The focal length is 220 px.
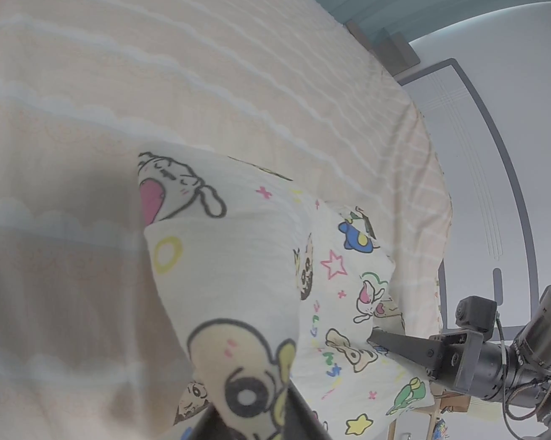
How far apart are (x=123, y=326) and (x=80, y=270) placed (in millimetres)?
39

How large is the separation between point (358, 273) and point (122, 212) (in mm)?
186

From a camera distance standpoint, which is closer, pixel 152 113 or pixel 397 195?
pixel 152 113

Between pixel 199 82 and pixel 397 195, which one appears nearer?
pixel 199 82

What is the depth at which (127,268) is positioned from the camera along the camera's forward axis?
0.344 feet

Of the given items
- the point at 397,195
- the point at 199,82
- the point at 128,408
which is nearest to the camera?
the point at 128,408

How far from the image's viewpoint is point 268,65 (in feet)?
0.874

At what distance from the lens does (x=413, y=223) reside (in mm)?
571

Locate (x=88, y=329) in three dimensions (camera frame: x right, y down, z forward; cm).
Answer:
(-9.8, 5.4, 8.0)

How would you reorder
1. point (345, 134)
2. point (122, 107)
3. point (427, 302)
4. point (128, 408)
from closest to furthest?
point (128, 408) < point (122, 107) < point (345, 134) < point (427, 302)

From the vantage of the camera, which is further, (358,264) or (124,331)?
(358,264)

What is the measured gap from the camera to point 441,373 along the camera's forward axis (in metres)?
0.136

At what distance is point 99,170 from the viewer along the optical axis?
4.20 inches

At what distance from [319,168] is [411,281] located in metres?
0.399

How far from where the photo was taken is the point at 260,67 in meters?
0.252

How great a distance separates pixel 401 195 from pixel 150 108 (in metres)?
0.563

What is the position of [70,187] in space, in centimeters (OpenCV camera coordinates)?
(-11.4, -2.4, 9.3)

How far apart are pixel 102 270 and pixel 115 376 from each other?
60 millimetres

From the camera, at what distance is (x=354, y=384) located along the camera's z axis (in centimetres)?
12.1

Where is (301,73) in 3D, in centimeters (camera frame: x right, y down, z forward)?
(4.5, -24.1, 32.9)

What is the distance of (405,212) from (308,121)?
1.291 ft

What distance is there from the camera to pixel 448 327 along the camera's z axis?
0.765 meters

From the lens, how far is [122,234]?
0.107m
